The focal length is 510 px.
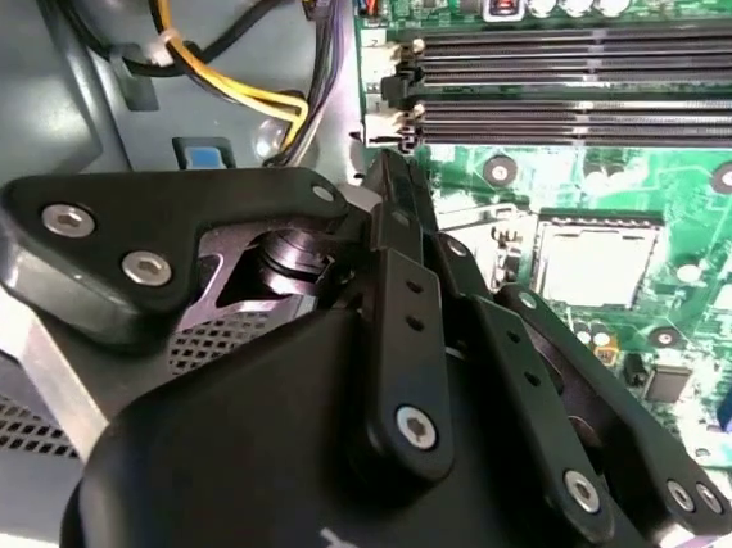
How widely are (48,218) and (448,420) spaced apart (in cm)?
6.4

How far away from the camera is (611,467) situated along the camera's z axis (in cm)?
10.1

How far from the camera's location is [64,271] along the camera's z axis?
67 mm

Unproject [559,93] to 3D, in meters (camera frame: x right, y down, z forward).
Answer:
(0.061, -0.058, 0.163)

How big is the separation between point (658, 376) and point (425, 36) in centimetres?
17.9

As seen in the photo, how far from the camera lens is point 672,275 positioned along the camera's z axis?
198 mm

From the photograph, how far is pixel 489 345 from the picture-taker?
0.098m

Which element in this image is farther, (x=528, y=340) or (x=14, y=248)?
(x=528, y=340)

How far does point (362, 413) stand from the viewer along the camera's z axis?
0.068m

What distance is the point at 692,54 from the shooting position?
147 mm

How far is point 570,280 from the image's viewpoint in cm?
20.1

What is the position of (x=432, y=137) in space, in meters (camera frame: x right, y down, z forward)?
(0.023, -0.047, 0.176)

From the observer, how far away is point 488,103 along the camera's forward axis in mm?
167

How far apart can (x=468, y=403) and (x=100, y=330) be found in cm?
6.1

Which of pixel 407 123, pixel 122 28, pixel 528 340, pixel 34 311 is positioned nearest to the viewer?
pixel 34 311

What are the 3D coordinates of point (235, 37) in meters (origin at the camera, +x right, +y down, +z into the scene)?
(-0.046, -0.084, 0.180)

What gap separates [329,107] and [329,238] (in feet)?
0.296

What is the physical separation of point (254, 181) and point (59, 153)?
0.119 m

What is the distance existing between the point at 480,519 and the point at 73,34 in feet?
0.693

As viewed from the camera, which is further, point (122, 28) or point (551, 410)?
point (122, 28)

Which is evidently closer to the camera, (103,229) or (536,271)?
(103,229)

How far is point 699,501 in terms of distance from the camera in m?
0.093

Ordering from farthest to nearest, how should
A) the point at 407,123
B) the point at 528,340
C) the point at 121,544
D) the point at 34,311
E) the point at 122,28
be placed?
the point at 122,28
the point at 407,123
the point at 528,340
the point at 34,311
the point at 121,544
